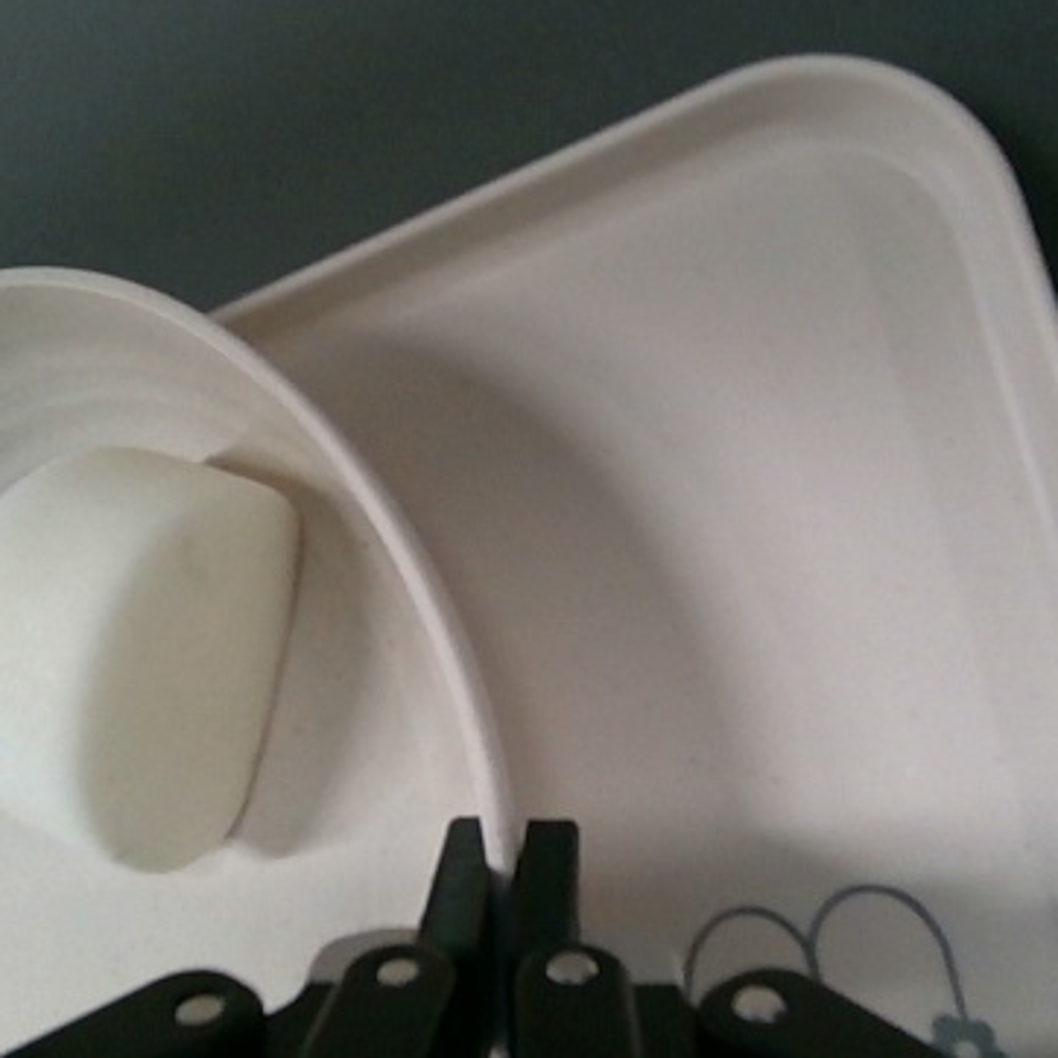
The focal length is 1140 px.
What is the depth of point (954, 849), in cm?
15.5
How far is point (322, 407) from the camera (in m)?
0.211
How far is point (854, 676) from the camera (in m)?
0.164
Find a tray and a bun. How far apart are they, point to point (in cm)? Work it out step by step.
Tray: at (907, 533), depth ≈ 16.2 cm
Bun: at (115, 650), depth ≈ 17.3 cm
Offset across the image ≈ 11.9 cm
Depth offset = 17.3 − 16.2 = 1.1 cm
Straight-line distance = √(offset across the image² + depth offset²) = √(11.9² + 1.1²) = 12.0 cm
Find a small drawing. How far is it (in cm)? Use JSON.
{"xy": [866, 954], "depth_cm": 16.0}
